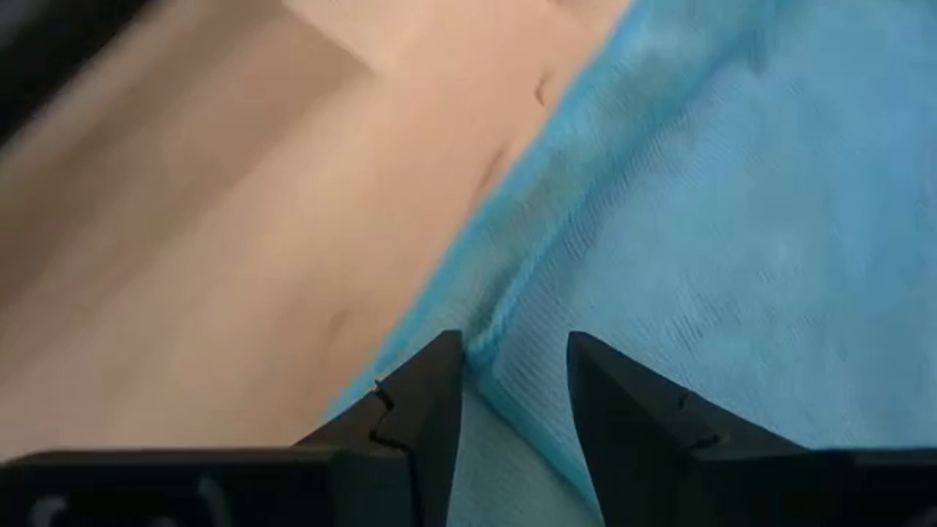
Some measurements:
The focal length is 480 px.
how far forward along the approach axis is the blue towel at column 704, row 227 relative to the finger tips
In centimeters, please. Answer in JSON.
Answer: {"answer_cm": 4.5}
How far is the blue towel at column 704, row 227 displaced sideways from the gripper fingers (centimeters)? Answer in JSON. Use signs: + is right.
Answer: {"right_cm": 6.2}
